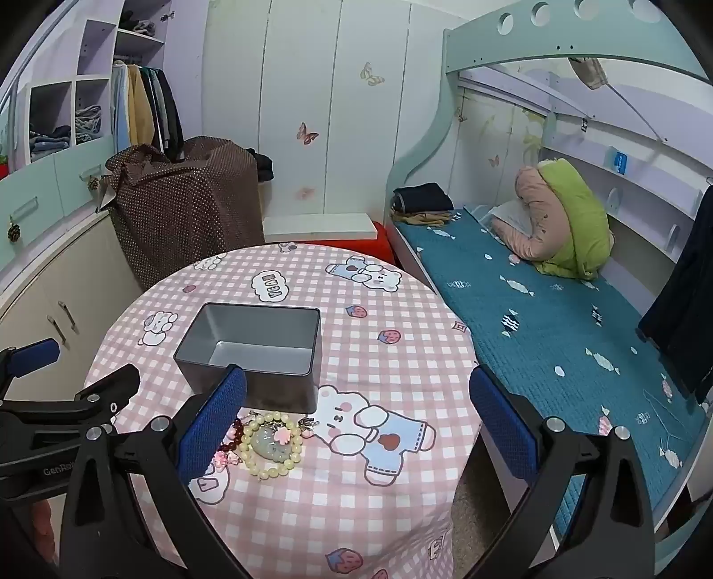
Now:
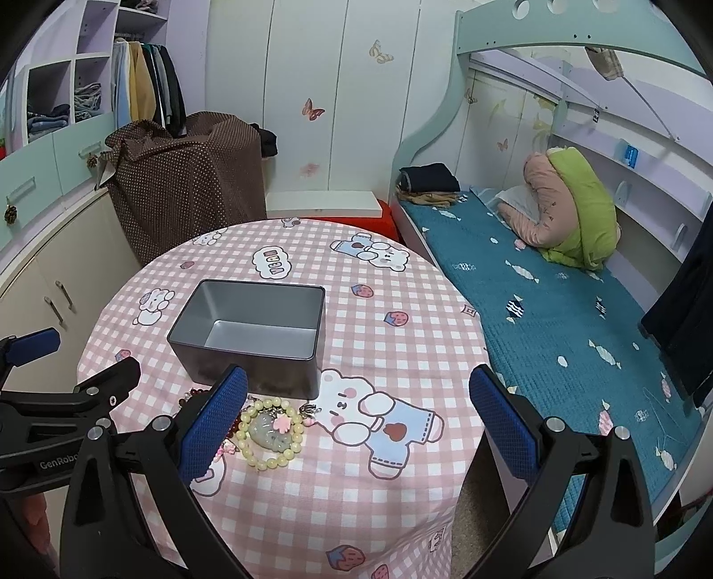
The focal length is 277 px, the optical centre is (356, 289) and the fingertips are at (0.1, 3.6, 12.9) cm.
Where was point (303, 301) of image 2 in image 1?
[299, 322]
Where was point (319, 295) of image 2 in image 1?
[315, 316]
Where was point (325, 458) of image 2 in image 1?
[323, 467]
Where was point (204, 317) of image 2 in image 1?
[207, 338]
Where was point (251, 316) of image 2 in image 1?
[251, 337]
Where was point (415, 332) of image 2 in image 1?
[407, 348]
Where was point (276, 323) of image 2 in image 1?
[275, 343]
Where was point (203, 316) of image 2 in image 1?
[206, 337]
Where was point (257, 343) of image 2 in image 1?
[257, 361]
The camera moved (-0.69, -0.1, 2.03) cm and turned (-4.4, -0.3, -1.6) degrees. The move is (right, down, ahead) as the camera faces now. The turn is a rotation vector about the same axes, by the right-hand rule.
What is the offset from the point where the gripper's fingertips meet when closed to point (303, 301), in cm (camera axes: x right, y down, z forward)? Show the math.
Same point in image 1: (299, 322)
Lens distortion: small
Without the rotation = (299, 322) rotated by (4.4, 0.3, 1.6) degrees = (300, 299)
Parallax in x = 300 − 303 = -3 px, too small to triangulate
Depth ≈ 29.4 cm
Right of the camera = (x − centre x) × depth / focal length = (303 − 356) × 29.4 / 277 = -5.6 cm
Down from the camera = (y − centre y) × depth / focal length = (301 − 289) × 29.4 / 277 = 1.3 cm
Offset = (right, down, depth) − fingertips = (-5.6, 1.3, 29.4) − (0.1, 3.6, 12.9) = (-5.7, -2.3, 16.5) cm
Would closing now pinch that exact spot? no
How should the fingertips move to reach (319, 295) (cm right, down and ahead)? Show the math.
Same point in image 1: (315, 316)
Lens distortion: small
Without the rotation = (315, 316) rotated by (4.4, 0.3, 1.6) degrees = (316, 294)
Parallax in x = 316 − 319 = -3 px, too small to triangulate
Depth ≈ 28.7 cm
Right of the camera = (x − centre x) × depth / focal length = (319 − 356) × 28.7 / 277 = -3.8 cm
Down from the camera = (y − centre y) × depth / focal length = (295 − 289) × 28.7 / 277 = 0.6 cm
Offset = (right, down, depth) − fingertips = (-3.8, 0.6, 28.7) − (0.1, 3.6, 12.9) = (-3.9, -3.0, 15.8) cm
Would closing now pinch that exact spot? no
